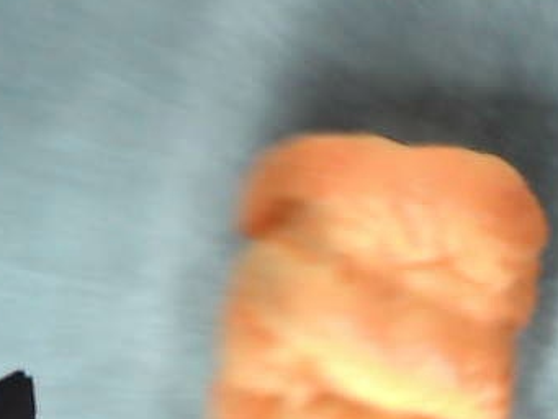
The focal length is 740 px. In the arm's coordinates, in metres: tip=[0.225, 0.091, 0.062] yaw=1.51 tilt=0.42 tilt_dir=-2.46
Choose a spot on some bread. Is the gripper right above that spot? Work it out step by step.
Bread: pixel (365, 373)
Spot straight below the gripper: (315, 386)
Gap right in the image ~ 0.009 m
Gap up in the image ~ 0.004 m
Image right, in the arm's axes = (cos(yaw), sin(yaw)) = (cos(1.51), sin(1.51)) = (0.061, 0.998)
Image up, in the arm's axes = (-sin(yaw), cos(yaw)) = (-0.998, 0.061)
Move = gap right * image right + gap up * image up = 0.009 * (0.061, 0.998) + 0.004 * (-0.998, 0.061) = (-0.003, 0.009) m
Target = tip + move = (0.225, 0.091) + (-0.003, 0.009) = (0.222, 0.100) m
Distance to move = sqrt((-0.003)**2 + 0.009**2) = 0.009 m
Lined up (within 0.02 m)? 0.009 < 0.02, so yes
